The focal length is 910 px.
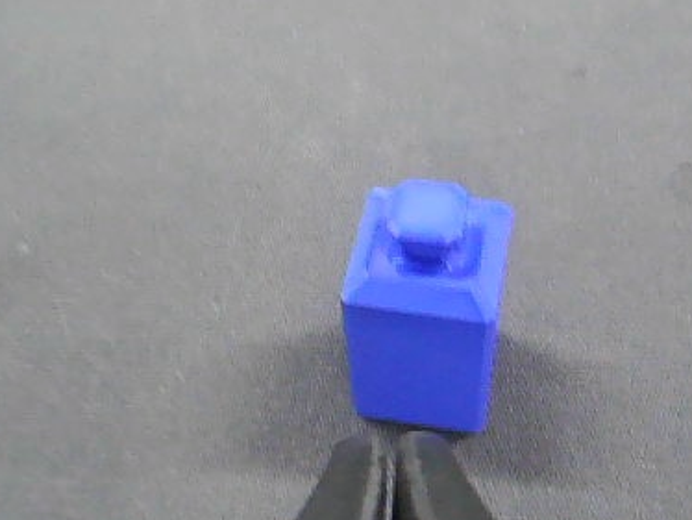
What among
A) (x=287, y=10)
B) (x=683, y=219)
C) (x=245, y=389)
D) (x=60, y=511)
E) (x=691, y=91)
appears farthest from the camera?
(x=287, y=10)

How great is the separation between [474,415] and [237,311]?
0.10 meters

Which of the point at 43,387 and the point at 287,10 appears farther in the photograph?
the point at 287,10

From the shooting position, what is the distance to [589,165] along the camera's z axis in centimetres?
38.7

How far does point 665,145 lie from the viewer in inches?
15.39

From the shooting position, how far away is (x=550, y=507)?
29.1 cm

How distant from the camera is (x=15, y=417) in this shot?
327 millimetres

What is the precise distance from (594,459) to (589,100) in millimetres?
181

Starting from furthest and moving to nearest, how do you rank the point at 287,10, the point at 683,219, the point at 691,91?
the point at 287,10 → the point at 691,91 → the point at 683,219

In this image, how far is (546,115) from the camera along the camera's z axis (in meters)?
0.41

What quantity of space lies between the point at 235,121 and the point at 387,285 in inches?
7.20

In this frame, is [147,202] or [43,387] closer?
[43,387]

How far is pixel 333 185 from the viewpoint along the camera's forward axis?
0.39 meters

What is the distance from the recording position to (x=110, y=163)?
406 mm

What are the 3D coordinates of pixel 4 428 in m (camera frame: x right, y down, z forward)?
(-0.118, 0.059, 0.325)

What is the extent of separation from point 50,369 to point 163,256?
62 millimetres

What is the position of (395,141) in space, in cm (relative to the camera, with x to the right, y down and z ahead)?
(2.2, -5.2, 40.4)

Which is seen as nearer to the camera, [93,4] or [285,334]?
[285,334]

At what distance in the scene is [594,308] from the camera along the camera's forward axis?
13.36 inches

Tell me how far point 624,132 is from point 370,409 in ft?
0.59

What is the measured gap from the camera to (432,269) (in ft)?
0.86

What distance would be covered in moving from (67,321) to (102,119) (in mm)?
113

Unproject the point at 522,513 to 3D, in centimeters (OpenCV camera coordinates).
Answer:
(5.7, 8.2, 29.0)
